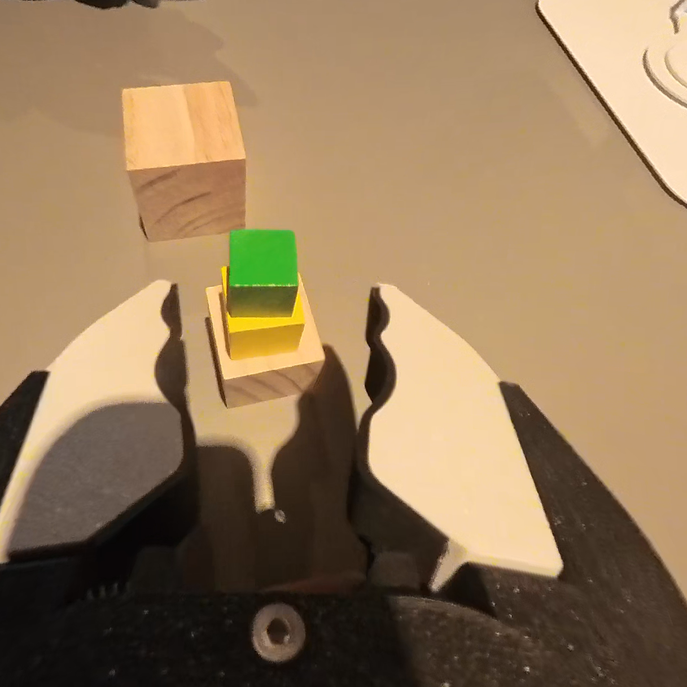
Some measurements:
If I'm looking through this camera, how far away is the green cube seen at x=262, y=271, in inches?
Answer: Depth: 5.1 inches.
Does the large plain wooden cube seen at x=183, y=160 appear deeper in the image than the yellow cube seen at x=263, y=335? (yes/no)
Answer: Yes.
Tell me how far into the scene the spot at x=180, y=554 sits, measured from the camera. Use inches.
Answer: Looks like 6.6 inches.
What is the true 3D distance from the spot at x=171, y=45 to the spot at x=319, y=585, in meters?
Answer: Around 0.324 meters, point to point.
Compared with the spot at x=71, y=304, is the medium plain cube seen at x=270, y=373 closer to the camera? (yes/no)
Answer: Yes.
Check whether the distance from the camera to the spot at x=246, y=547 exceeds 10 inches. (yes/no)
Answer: No.
